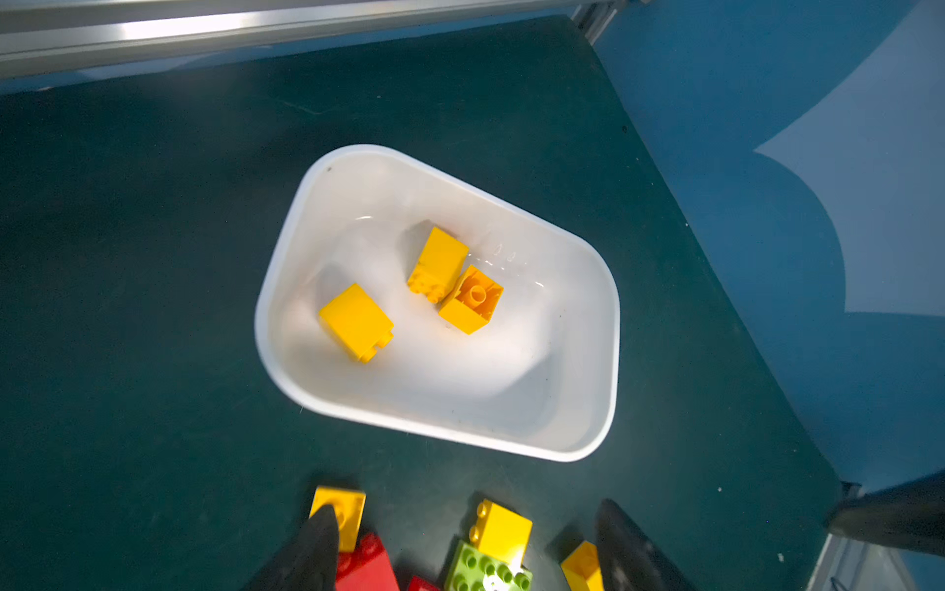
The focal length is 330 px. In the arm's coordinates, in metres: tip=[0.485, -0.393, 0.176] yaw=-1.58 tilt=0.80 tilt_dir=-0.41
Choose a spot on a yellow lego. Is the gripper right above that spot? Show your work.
Yellow lego: at (352, 316)
Spot straight below the gripper: (382, 451)
Offset right in the image ~ -0.029 m
Offset up in the image ~ 0.081 m
Image right, in the arm's axes = (cos(yaw), sin(yaw)) = (cos(-1.58), sin(-1.58)) = (-0.009, -1.000)
Image up, in the arm's axes = (-sin(yaw), cos(yaw)) = (1.000, -0.009)
Move = offset right * image right + offset up * image up = -0.029 * (-0.009, -1.000) + 0.081 * (1.000, -0.009) = (0.081, 0.028) m
New position = tip + move = (0.485, -0.393) + (0.081, 0.028) = (0.566, -0.365) m
Length of the move = sqrt(0.081**2 + 0.028**2) = 0.086 m
Lined up (within 0.02 m)? 0.086 >= 0.02, so no
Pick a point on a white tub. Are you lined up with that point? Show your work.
White tub: at (513, 386)
Spot straight below the gripper: (382, 451)
Offset right in the image ~ 0.107 m
Offset up in the image ~ 0.043 m
Image right, in the arm's axes = (cos(yaw), sin(yaw)) = (cos(-1.58), sin(-1.58)) = (-0.009, -1.000)
Image up, in the arm's axes = (-sin(yaw), cos(yaw)) = (1.000, -0.009)
Move = offset right * image right + offset up * image up = 0.107 * (-0.009, -1.000) + 0.043 * (1.000, -0.009) = (0.042, -0.107) m
New position = tip + move = (0.485, -0.393) + (0.042, -0.107) = (0.527, -0.500) m
Length of the move = sqrt(0.042**2 + (-0.107)**2) = 0.115 m
Lined up (within 0.02 m)? 0.115 >= 0.02, so no
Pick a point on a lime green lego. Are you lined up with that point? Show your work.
Lime green lego: at (477, 573)
Spot straight below the gripper: (382, 451)
Offset right in the image ~ 0.071 m
Offset up in the image ~ -0.080 m
Image right, in the arm's axes = (cos(yaw), sin(yaw)) = (cos(-1.58), sin(-1.58)) = (-0.009, -1.000)
Image up, in the arm's axes = (-sin(yaw), cos(yaw)) = (1.000, -0.009)
Move = offset right * image right + offset up * image up = 0.071 * (-0.009, -1.000) + (-0.080) * (1.000, -0.009) = (-0.081, -0.070) m
New position = tip + move = (0.485, -0.393) + (-0.081, -0.070) = (0.404, -0.463) m
Length of the move = sqrt((-0.081)**2 + (-0.070)**2) = 0.107 m
Lined up (within 0.02 m)? 0.107 >= 0.02, so no
